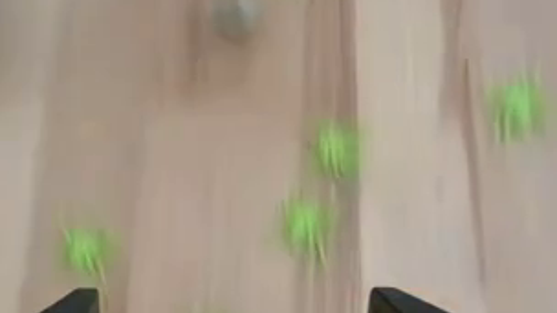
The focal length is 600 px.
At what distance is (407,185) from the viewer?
25.7cm

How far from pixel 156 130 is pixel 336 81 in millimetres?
82

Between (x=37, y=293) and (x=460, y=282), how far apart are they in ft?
0.563

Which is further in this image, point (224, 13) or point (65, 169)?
point (224, 13)

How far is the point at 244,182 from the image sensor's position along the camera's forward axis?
25.5 centimetres

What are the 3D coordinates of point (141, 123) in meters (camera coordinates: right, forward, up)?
(-0.062, 0.264, 0.015)

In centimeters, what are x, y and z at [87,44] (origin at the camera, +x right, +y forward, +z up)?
(-9.2, 27.8, 5.4)

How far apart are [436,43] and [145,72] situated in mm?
130

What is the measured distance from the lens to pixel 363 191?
0.255 meters

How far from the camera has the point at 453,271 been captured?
9.62 inches

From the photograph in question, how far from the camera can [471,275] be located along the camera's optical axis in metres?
0.244

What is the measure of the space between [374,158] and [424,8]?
7.6 cm

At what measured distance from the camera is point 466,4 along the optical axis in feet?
0.943

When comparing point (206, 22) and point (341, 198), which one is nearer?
point (341, 198)

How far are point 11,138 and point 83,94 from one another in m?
0.039

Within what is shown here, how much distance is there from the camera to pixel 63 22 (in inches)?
11.11

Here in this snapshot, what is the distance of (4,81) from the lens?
0.270 m

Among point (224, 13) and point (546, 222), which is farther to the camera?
point (224, 13)

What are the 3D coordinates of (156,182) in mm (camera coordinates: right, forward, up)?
(-53, 254, -11)

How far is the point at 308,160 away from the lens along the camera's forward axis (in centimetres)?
25.9

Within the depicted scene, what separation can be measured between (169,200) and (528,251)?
0.144m
